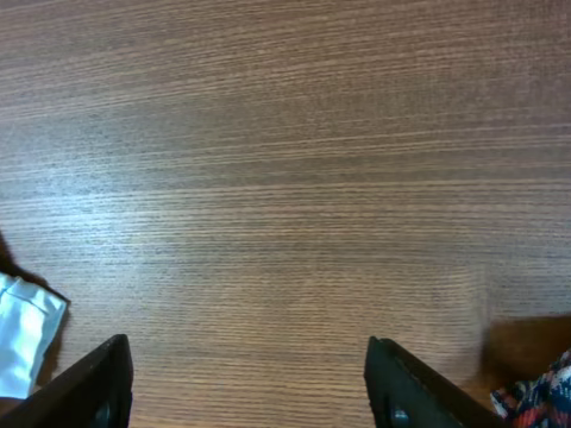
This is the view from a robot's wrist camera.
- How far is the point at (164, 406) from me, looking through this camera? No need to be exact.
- 23cm
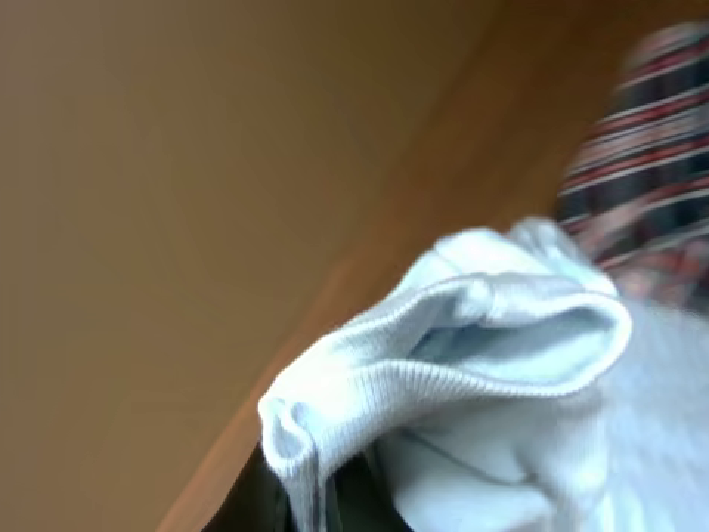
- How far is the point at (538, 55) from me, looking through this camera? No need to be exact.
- 44cm
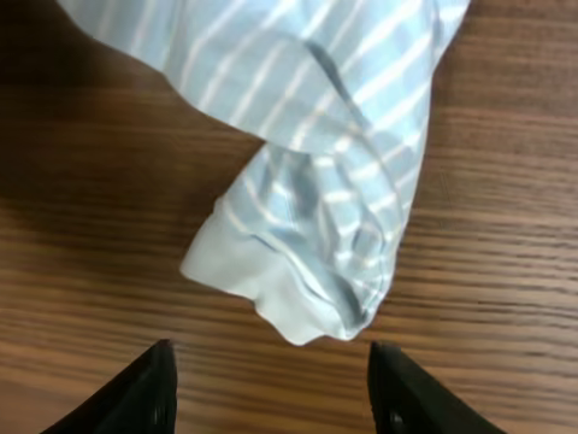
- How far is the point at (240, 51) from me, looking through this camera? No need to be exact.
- 10cm
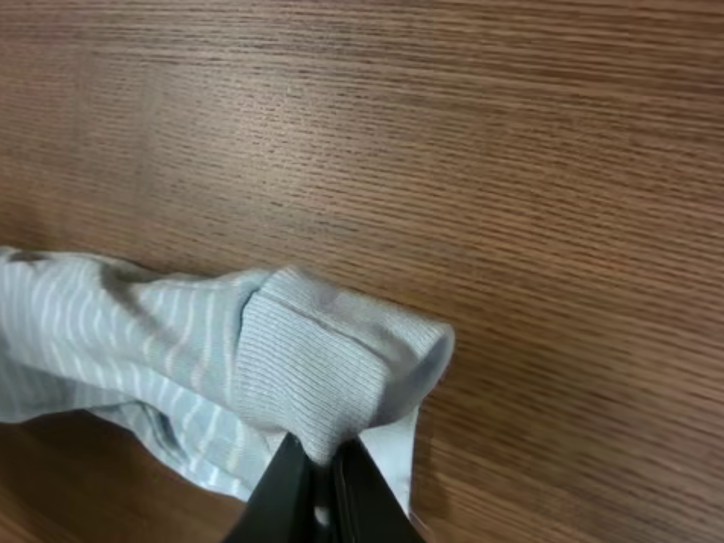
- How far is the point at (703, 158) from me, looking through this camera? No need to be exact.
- 13cm
